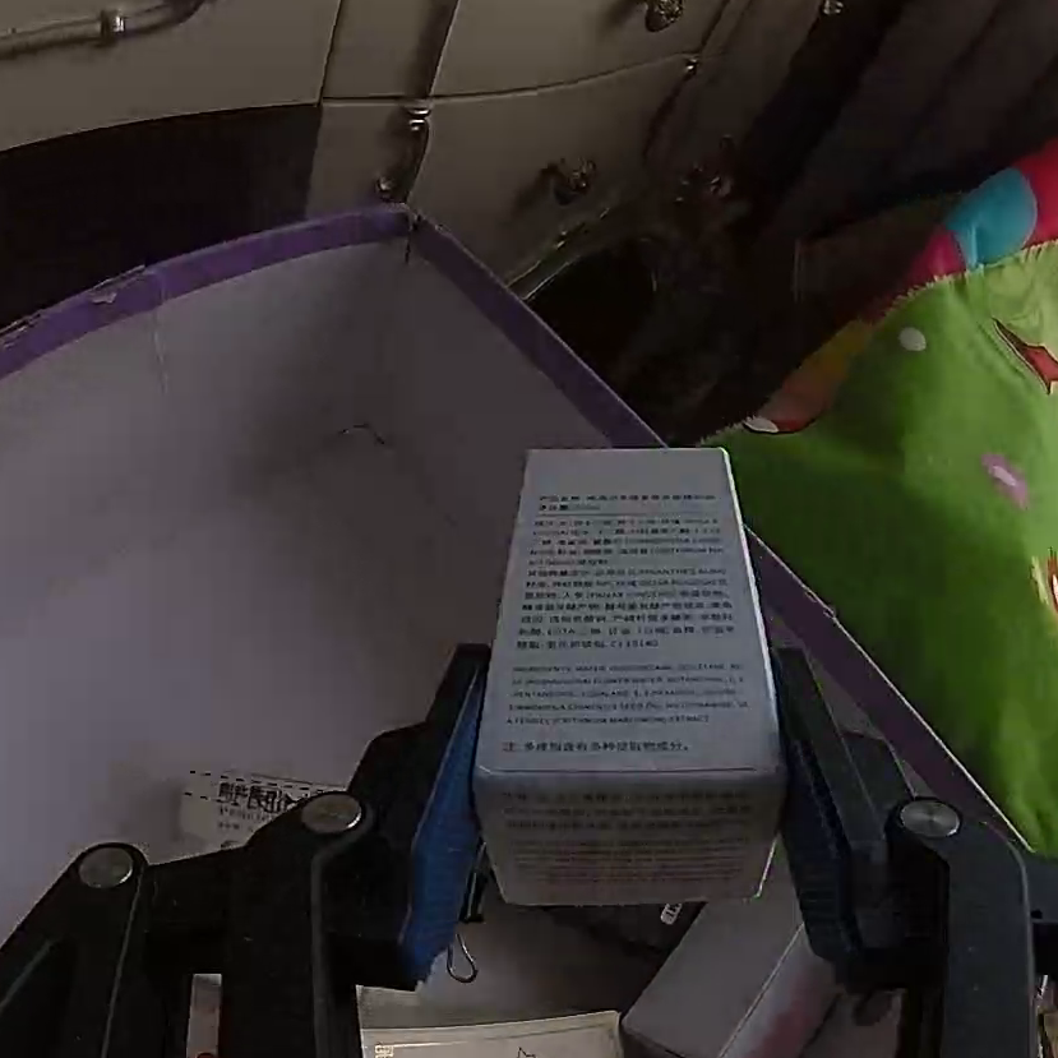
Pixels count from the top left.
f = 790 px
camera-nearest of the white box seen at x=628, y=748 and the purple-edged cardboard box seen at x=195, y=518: The white box.
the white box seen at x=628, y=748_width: 4.0 cm.
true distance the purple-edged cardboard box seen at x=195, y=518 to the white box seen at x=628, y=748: 22.6 cm.
